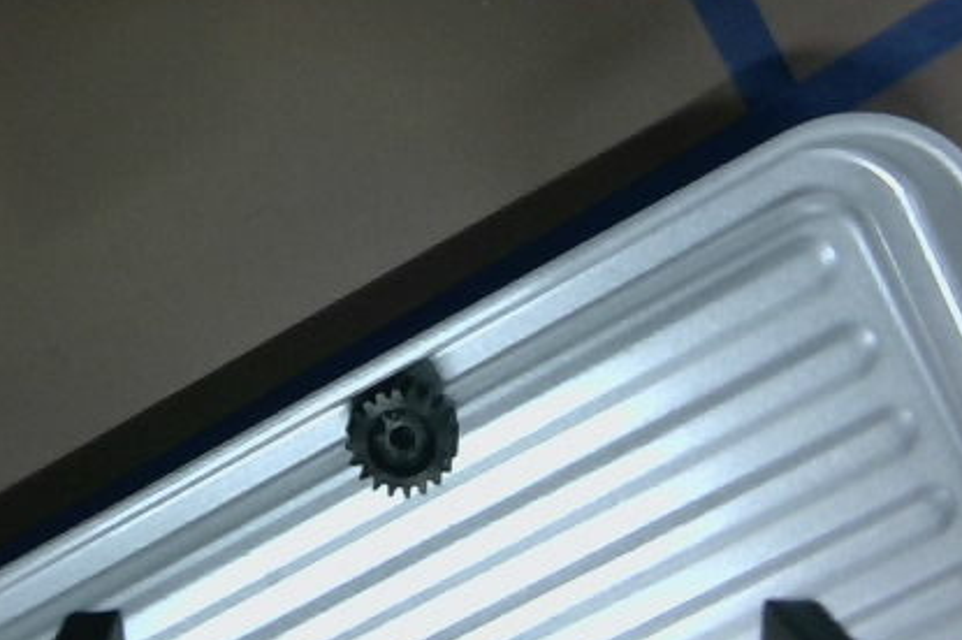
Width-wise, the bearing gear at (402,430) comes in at 2 cm.
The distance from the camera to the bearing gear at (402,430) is 21 cm.
